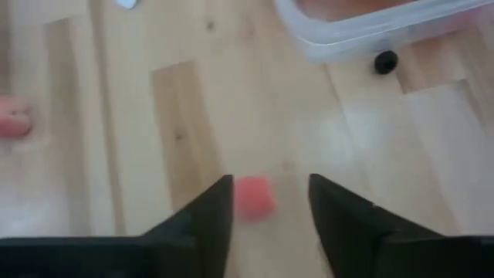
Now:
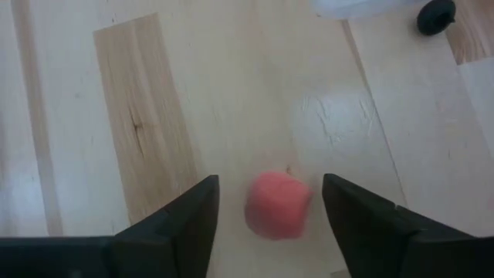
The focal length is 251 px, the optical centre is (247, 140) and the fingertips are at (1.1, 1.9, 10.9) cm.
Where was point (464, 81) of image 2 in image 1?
[409, 107]
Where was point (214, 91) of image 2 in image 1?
[234, 113]
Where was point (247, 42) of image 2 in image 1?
[257, 79]
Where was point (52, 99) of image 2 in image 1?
[119, 118]
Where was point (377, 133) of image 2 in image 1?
[350, 146]
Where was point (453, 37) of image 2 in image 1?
[402, 74]
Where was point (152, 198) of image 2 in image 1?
[186, 187]
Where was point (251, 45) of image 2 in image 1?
[259, 82]
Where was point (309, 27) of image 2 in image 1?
[300, 70]
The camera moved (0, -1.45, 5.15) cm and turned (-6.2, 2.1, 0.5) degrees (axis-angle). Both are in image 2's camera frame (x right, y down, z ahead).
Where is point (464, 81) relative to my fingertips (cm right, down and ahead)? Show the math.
In image 1: (409, 107)
Lens distortion: small
Without the rotation = (409, 107) rotated by (6.2, -2.1, -0.5) degrees = (399, 79)
Disparity in x = 399 - 464 = -65 px
Pixels from centre = 399 - 247 = 152 px
Depth = (focal length · move right - pixels from centre · move ahead) / disparity = (251 · 0 - 152 · 5.15) / (-65) = (0 - 782.8) / (-65) = -782.8 / (-65) = 12.0 cm
Right of the camera = (x - centre x) · depth / focal length = (464 - 247) · 12.0 / 251 = 10.4 cm
Down from the camera = (y - centre y) · depth / focal length = (81 - 140) · 12.0 / 251 = -2.8 cm
Offset = (right, down, depth) - fingertips = (10.4, -2.8, 12.0) - (1.1, 1.9, 10.9) = (9.3, -4.7, 1.1) cm
If I closed now, would that point be between the fingertips? no
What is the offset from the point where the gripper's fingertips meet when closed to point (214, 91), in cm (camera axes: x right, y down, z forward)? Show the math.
In image 1: (234, 113)
Lens distortion: small, but the parallax is too slight for a reliable depth
Depth by eye ≈ 13.0 cm
Right of the camera = (x - centre x) · depth / focal length = (214 - 247) · 13.0 / 251 = -1.7 cm
Down from the camera = (y - centre y) · depth / focal length = (91 - 140) · 13.0 / 251 = -2.5 cm
Offset = (right, down, depth) - fingertips = (-1.7, -2.5, 13.0) - (1.1, 1.9, 10.9) = (-2.8, -4.4, 2.1) cm
If I closed now, would that point be between the fingertips? no
